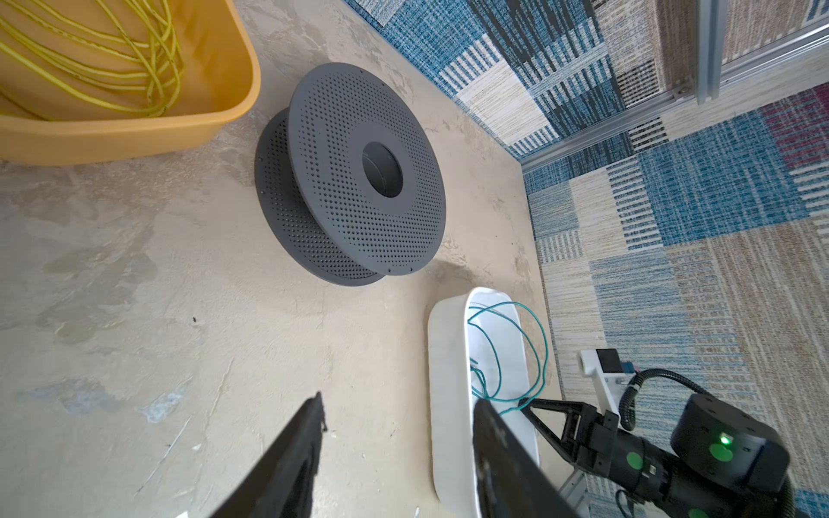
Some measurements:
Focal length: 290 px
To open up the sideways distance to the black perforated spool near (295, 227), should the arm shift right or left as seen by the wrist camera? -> Right
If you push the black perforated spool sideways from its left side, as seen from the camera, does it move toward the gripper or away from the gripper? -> Toward the gripper
